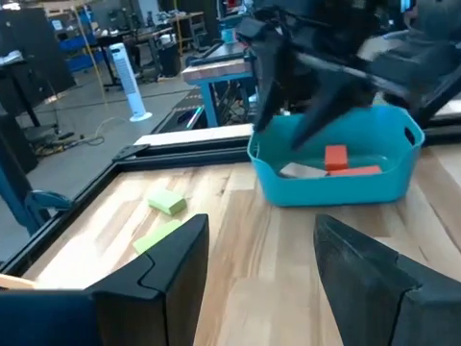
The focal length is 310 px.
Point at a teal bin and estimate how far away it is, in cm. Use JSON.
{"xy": [380, 134], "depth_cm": 44.7}
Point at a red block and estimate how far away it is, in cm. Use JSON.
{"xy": [335, 159], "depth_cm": 43.3}
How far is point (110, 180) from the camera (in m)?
0.580
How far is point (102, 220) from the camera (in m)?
0.468
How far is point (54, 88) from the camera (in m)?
4.105
